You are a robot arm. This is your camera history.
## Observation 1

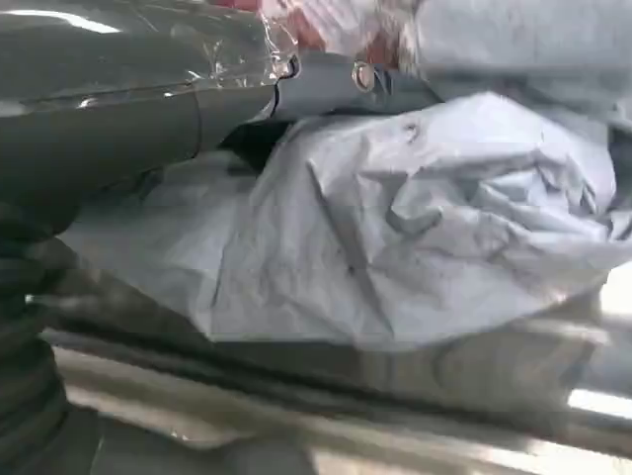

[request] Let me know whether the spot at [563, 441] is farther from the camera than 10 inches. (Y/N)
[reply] N
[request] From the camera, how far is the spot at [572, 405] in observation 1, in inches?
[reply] That's 4.9 inches.
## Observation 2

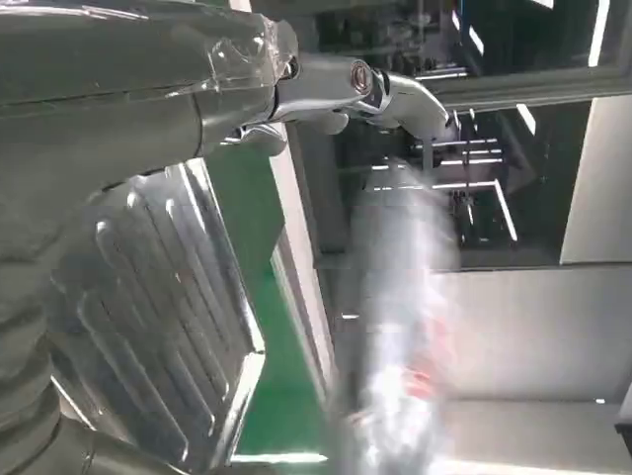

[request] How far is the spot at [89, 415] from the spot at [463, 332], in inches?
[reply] Around 123.7 inches, point to point.
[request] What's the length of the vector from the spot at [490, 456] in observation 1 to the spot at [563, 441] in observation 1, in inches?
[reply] Best guess: 0.8 inches.
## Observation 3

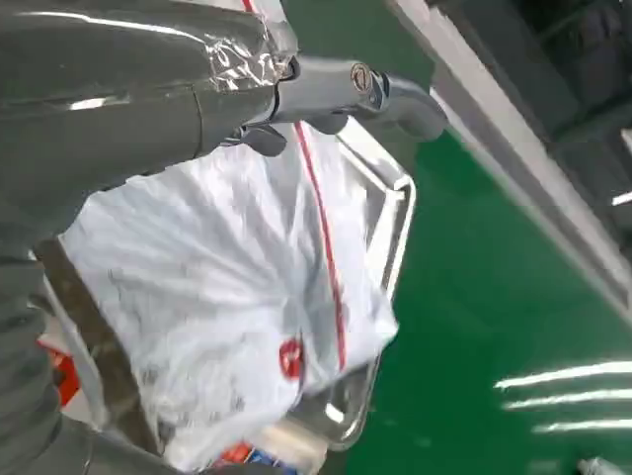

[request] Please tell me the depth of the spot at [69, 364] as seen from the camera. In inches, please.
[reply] Close to 7.5 inches.
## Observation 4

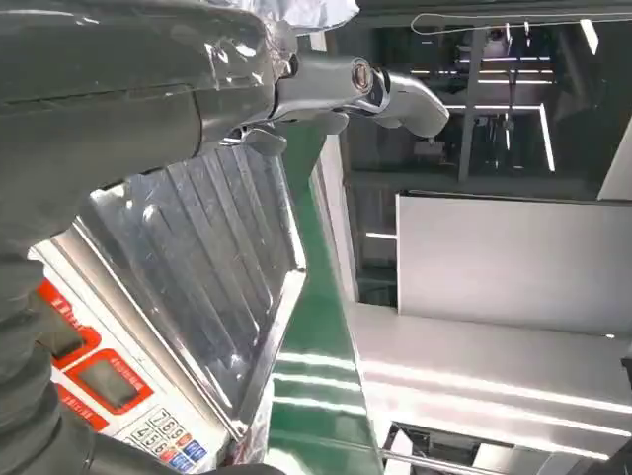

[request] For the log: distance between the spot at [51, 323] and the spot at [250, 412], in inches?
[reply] They're about 9.0 inches apart.
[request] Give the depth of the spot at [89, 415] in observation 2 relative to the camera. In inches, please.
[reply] Its depth is about 10.2 inches.
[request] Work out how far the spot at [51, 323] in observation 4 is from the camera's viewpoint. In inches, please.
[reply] It's roughly 8.7 inches from the lens.
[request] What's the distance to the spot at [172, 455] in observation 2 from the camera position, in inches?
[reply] Close to 13.7 inches.
